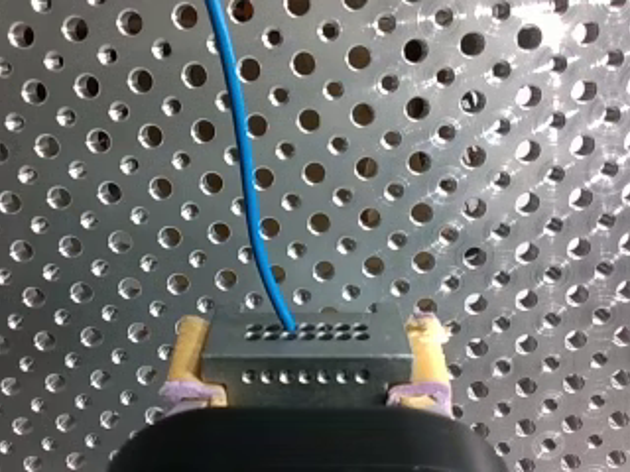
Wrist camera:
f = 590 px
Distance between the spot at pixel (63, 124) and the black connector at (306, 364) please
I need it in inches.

6.1 inches

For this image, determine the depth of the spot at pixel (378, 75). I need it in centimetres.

21.1 centimetres

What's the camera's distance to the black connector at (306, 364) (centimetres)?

11.1 centimetres

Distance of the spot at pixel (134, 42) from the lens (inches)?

8.3 inches

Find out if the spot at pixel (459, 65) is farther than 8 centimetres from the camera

yes

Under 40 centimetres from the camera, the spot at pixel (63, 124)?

yes

